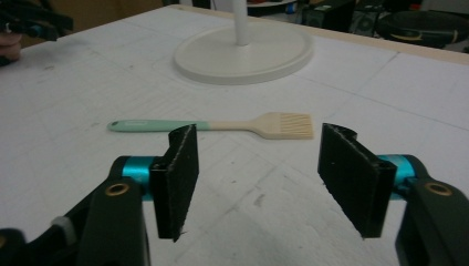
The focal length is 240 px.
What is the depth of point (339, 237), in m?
0.144
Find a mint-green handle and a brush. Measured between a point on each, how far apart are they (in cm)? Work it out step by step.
Mint-green handle: pixel (123, 125), depth ≈ 24.2 cm
Brush: pixel (275, 125), depth ≈ 21.7 cm
Gap across the image ≈ 15.0 cm
Depth gap = 24.2 − 21.7 = 2.5 cm
Straight-line distance = √(gap across the image² + depth gap²) = √(15.0² + 2.5²) = 15.2 cm
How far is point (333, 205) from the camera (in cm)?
16.0
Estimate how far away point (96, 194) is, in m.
0.063
